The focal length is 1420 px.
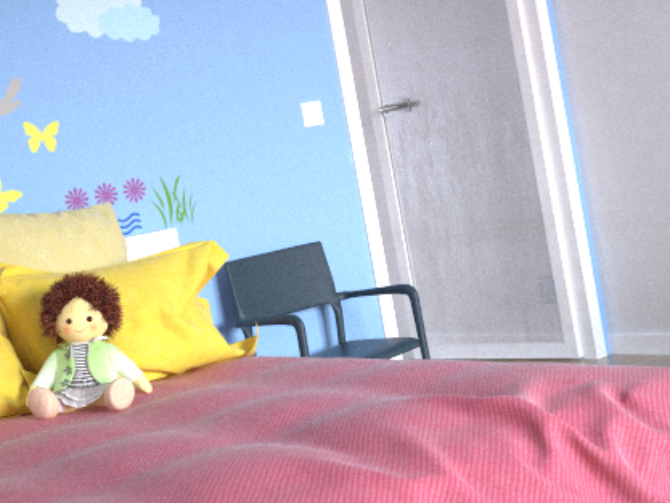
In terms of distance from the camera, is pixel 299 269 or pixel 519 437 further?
pixel 299 269

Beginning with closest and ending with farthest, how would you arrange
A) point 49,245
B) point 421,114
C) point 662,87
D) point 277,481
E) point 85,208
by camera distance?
1. point 277,481
2. point 49,245
3. point 85,208
4. point 662,87
5. point 421,114

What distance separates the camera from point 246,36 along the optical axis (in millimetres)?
4579

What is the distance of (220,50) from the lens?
14.8 ft

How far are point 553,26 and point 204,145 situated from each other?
164 centimetres

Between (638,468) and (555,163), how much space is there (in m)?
3.10

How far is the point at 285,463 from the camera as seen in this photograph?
7.66 ft

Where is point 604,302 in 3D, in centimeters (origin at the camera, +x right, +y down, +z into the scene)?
(104, 20, 547)

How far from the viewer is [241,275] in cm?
443

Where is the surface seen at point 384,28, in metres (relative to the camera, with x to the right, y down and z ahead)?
(0.21, -0.94, 5.97)

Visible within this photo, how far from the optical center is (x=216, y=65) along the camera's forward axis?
4.50 meters

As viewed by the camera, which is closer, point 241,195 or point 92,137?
point 92,137

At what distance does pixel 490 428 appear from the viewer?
2446 millimetres

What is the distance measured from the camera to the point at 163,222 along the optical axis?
14.3 feet

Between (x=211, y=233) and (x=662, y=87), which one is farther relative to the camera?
(x=662, y=87)

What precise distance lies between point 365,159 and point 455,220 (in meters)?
1.12

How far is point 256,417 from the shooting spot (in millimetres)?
2773

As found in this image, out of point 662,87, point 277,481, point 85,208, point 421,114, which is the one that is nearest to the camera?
point 277,481

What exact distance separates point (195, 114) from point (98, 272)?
3.32ft

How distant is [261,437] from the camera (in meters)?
2.65

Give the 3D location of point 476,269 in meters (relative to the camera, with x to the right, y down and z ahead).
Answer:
(0.58, 0.07, 5.81)

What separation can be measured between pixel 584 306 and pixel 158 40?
6.63 ft

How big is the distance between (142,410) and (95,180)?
1.29 m
